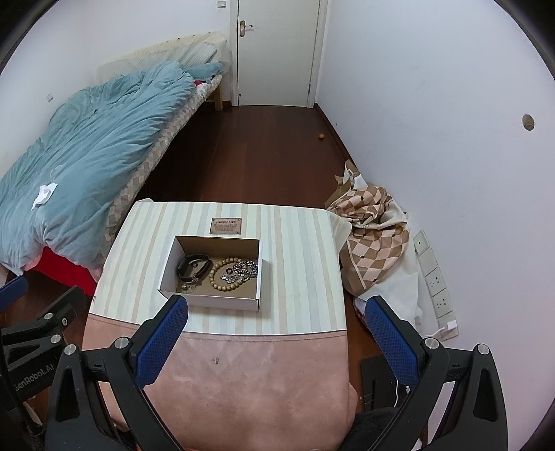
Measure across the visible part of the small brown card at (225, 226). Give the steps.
True span ≈ 7.4 cm
Endpoints: (211, 226), (241, 226)
Span in the image = 241 - 211 = 30 px
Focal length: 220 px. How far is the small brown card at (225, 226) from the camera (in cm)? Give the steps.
Depth = focal length × true span / span in the image = 220 × 7.4 / 30 = 54.3 cm
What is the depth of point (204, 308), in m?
0.381
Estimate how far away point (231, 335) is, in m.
0.355
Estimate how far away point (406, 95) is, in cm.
66.8
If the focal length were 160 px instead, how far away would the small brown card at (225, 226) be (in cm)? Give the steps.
Depth = focal length × true span / span in the image = 160 × 7.4 / 30 = 39.5 cm
